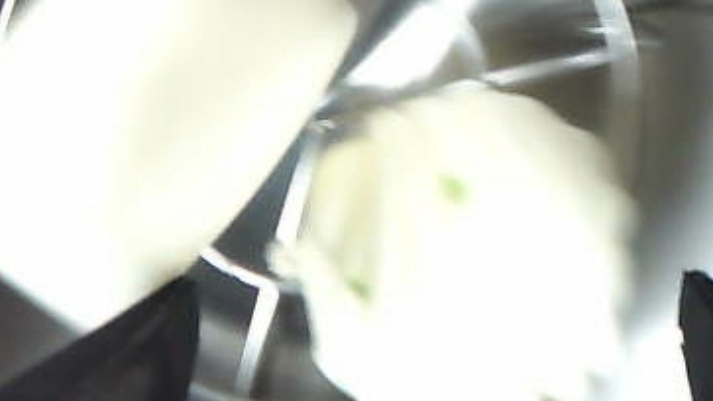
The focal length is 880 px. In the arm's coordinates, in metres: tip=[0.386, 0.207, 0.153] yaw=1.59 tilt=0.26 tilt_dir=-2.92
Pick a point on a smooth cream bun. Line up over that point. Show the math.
Smooth cream bun: pixel (130, 124)
Spot straight below the gripper: (446, 291)
Offset right in the image ≈ -0.044 m
Offset up in the image ≈ 0.025 m
Image right, in the arm's axes = (cos(yaw), sin(yaw)) = (cos(1.59), sin(1.59)) = (-0.019, 1.000)
Image up, in the arm's axes = (-sin(yaw), cos(yaw)) = (-1.000, -0.019)
Move = offset right * image right + offset up * image up = -0.044 * (-0.019, 1.000) + 0.025 * (-1.000, -0.019) = (-0.024, -0.044) m
New position = tip + move = (0.386, 0.207) + (-0.024, -0.044) = (0.362, 0.163) m
Length of the move = sqrt((-0.024)^2 + (-0.044)^2) = 0.050 m
Lined up to begin with (within 0.02 m)? 0.050 >= 0.02, so no
